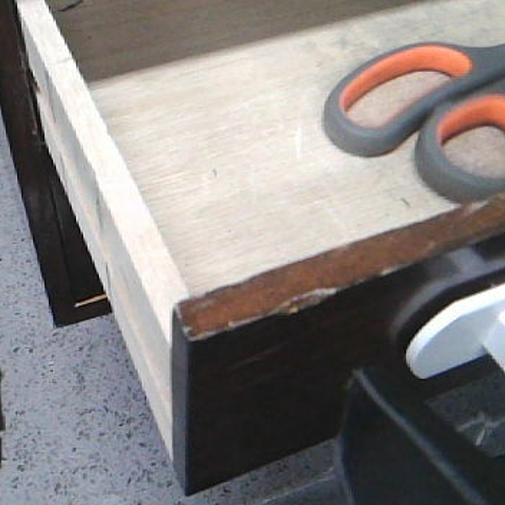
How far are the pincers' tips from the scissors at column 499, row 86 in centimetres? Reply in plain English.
Looks like 22.0 cm.
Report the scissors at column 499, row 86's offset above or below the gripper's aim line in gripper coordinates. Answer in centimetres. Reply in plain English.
Move the gripper 2.1 cm up.
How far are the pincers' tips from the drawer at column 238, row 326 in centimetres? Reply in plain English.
Looks like 2.4 cm.
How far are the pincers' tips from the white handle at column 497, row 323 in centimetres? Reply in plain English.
Looks like 8.9 cm.
